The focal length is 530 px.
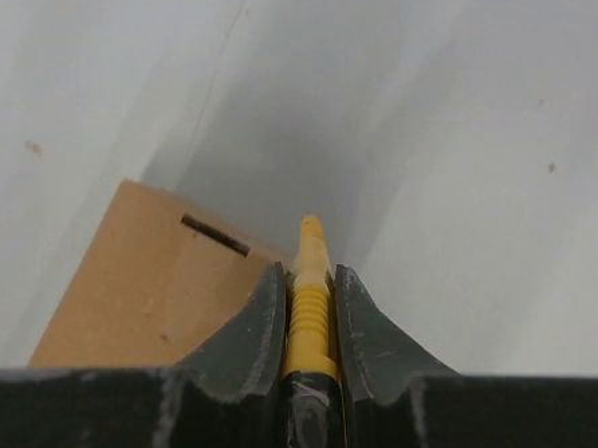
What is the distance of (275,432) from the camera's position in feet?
0.282

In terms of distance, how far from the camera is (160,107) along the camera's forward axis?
0.883 feet

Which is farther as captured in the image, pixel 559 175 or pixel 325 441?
pixel 559 175

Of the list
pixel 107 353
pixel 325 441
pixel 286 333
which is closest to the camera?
pixel 325 441

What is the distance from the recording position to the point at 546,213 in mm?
238

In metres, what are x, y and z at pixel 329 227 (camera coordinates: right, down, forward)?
(0.014, 0.001, 0.250)

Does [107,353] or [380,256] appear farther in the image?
[380,256]

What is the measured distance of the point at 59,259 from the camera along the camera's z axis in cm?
27.0

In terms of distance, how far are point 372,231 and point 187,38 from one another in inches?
5.41

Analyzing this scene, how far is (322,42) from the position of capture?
0.262 meters

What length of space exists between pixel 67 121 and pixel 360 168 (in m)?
0.154

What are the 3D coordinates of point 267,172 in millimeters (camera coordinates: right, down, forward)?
(-16, -26, 258)

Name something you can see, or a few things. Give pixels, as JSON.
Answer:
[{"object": "utility knife", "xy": [309, 247]}]

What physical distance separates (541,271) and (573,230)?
2.4cm

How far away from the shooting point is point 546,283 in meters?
0.234

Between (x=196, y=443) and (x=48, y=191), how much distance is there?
25.9 cm

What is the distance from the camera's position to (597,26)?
0.244 meters

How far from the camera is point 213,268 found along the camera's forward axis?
0.686 ft
